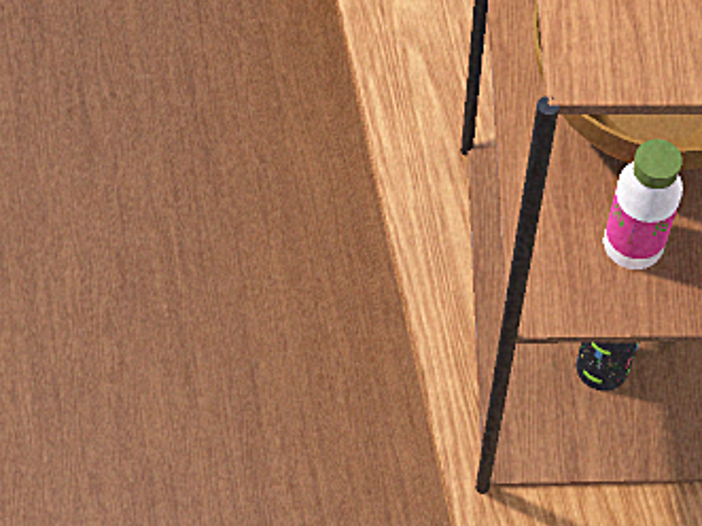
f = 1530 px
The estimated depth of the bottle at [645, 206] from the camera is 0.98 m.
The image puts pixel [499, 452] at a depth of 1.28 m.
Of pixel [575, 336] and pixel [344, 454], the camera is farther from pixel [344, 454].
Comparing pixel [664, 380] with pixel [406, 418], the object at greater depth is pixel [406, 418].
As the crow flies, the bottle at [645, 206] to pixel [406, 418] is 1.36 m.
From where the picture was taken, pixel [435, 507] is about 2.24 m away.
